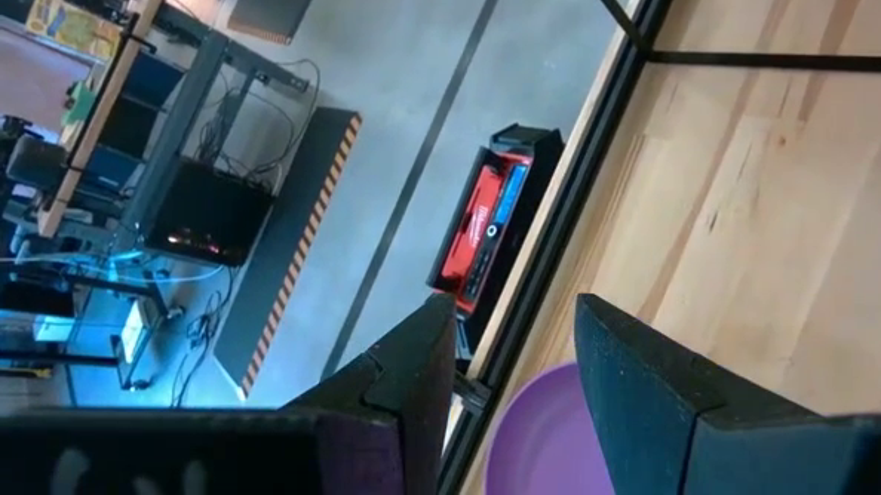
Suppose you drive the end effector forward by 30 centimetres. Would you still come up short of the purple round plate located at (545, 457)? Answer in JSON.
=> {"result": false}
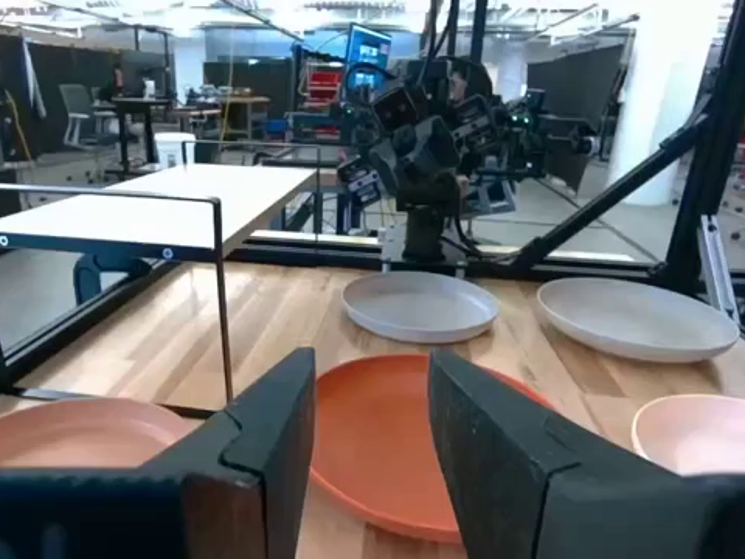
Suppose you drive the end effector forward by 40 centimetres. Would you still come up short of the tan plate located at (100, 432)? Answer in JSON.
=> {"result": false}
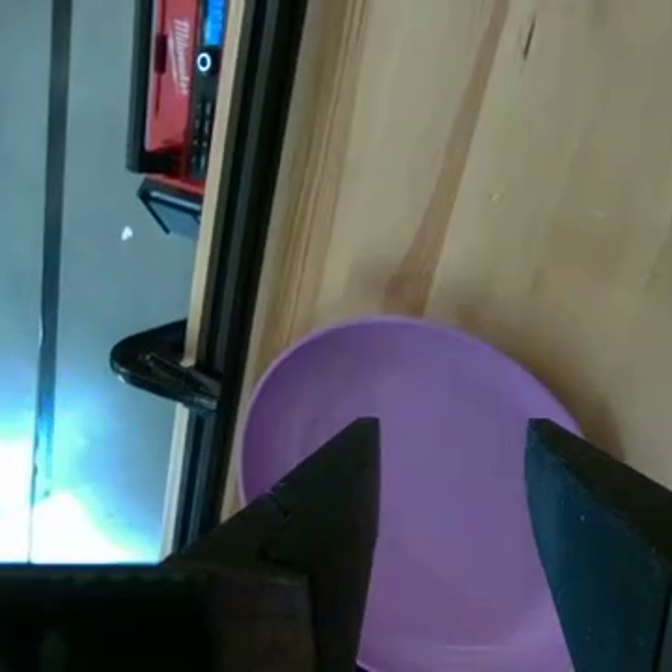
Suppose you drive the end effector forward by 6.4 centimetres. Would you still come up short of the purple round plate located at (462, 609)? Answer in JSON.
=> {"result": true}
